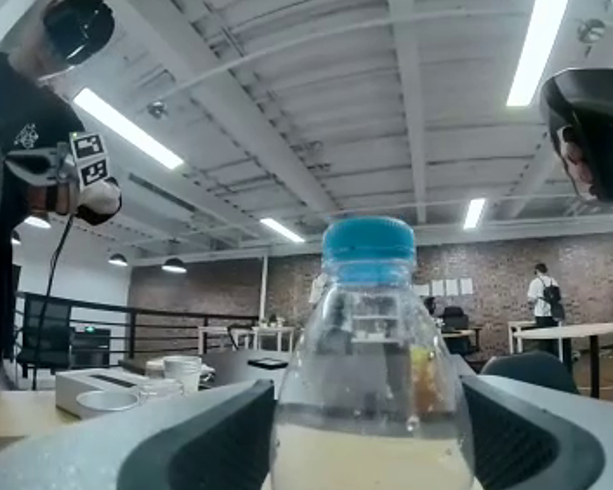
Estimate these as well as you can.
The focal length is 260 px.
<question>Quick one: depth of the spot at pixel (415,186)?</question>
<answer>It's about 129.8 inches away.</answer>
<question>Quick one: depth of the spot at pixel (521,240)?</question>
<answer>It's about 159.0 inches away.</answer>
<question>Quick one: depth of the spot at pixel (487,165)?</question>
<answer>It's about 118.7 inches away.</answer>
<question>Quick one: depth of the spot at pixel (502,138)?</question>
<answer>It's about 96.7 inches away.</answer>
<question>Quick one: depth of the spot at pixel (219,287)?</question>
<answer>It's about 231.0 inches away.</answer>
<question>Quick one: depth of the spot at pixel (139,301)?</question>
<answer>It's about 226.9 inches away.</answer>
